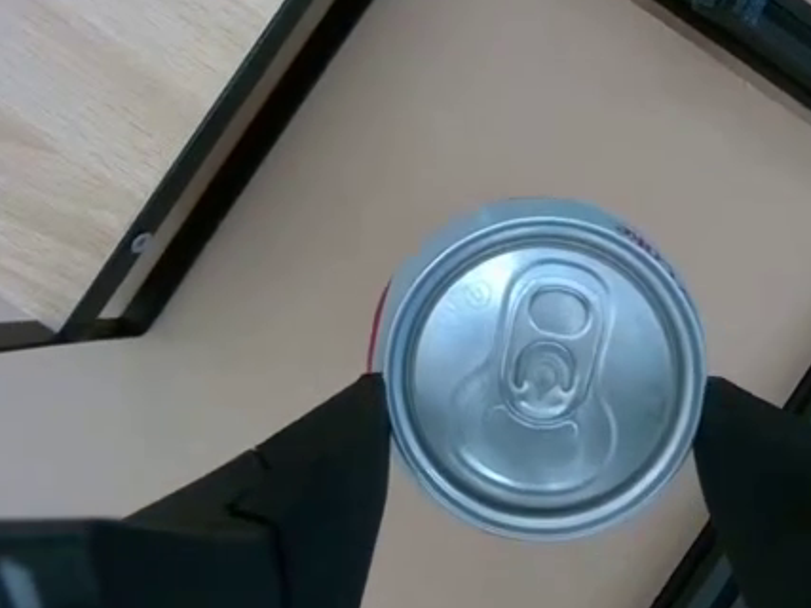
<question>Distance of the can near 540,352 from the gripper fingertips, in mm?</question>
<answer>11 millimetres</answer>
